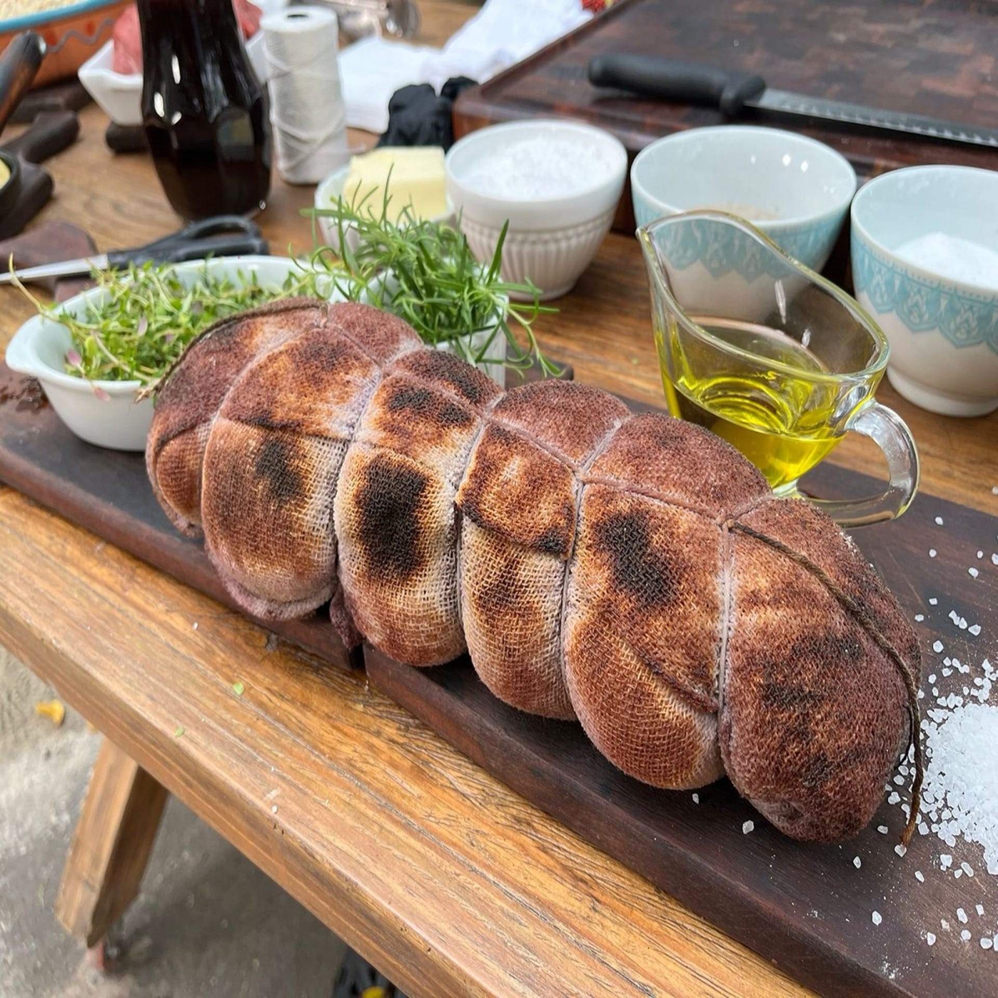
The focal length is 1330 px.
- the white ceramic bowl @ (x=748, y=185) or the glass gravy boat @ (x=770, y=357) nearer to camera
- The glass gravy boat
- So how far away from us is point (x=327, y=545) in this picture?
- About 20.4 in
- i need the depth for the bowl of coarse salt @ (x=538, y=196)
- About 29.1 in
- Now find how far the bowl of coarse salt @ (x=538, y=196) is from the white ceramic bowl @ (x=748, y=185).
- About 4.8 in
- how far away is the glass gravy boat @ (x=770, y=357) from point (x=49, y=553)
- About 14.0 in
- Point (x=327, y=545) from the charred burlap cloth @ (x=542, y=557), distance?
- About 3.6 in
